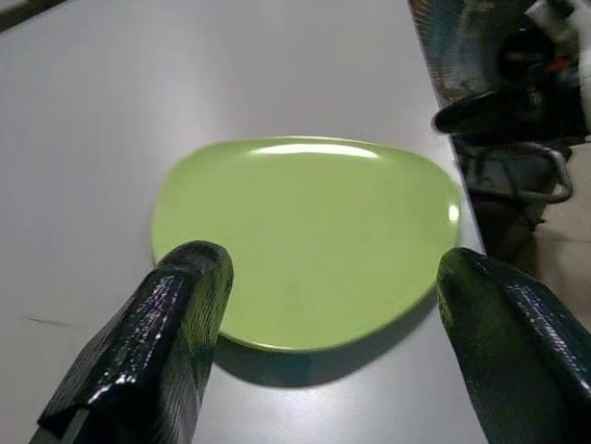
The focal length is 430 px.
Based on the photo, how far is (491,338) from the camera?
2.98 inches

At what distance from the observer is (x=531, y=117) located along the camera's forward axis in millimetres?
253

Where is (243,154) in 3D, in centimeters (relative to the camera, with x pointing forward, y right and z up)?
(37.7, -4.5, 5.9)

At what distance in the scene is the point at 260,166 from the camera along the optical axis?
0.366 meters

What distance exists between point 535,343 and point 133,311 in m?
0.062

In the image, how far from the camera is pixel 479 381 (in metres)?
0.080

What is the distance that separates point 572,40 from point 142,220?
30.8 cm

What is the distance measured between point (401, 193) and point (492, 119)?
0.293 ft

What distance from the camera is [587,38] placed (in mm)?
245

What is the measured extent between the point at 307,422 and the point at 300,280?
0.086m

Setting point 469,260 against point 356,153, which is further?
point 356,153

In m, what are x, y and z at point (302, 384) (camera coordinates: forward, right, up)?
(0.216, 0.003, -0.082)

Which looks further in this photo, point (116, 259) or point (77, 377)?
point (116, 259)

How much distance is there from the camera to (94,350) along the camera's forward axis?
0.062 meters

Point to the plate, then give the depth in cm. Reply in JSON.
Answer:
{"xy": [304, 237], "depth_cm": 29.9}

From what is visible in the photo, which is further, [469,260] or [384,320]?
[384,320]

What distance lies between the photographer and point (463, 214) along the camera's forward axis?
314mm

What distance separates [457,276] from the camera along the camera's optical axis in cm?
9.3
